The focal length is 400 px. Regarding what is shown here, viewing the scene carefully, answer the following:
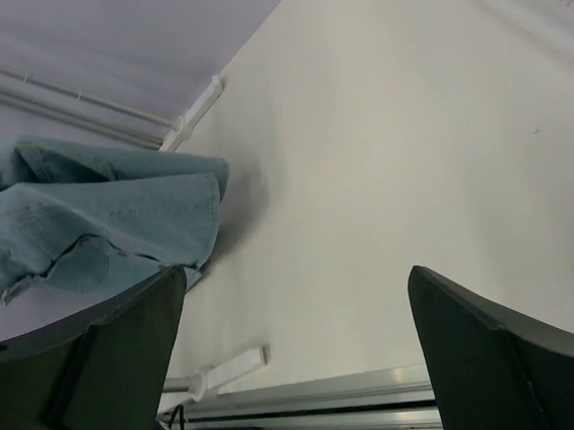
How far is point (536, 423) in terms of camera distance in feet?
0.225

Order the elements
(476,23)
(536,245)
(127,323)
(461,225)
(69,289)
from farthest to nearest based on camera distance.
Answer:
(69,289) > (476,23) > (461,225) > (536,245) > (127,323)

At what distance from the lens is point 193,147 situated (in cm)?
97.8

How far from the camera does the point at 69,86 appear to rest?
3.024 ft

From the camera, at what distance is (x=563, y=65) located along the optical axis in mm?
356

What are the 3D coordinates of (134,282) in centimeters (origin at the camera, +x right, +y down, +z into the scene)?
(-29.9, 13.2, 78.1)

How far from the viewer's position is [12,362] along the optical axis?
2.55 inches

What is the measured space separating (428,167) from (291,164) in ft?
0.851

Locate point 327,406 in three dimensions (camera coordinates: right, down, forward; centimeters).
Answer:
(5.1, 24.3, 49.3)

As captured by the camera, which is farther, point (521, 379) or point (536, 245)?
point (536, 245)

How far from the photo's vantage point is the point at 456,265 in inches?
15.64

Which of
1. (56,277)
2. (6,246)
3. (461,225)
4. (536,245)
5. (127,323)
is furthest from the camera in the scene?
(56,277)

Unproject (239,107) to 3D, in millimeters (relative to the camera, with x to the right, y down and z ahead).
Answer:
(-98, -223, 831)

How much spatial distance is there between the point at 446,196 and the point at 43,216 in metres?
0.522

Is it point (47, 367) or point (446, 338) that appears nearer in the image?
point (47, 367)

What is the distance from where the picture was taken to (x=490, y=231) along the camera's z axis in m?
0.378

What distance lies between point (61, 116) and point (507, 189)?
1.019 meters

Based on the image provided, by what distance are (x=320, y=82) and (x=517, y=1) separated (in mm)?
298

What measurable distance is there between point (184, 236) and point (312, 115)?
0.278 meters

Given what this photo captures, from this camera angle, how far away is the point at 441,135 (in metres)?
0.442

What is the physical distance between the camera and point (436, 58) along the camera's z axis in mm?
469

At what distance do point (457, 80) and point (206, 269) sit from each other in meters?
0.571

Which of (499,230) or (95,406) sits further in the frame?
(499,230)
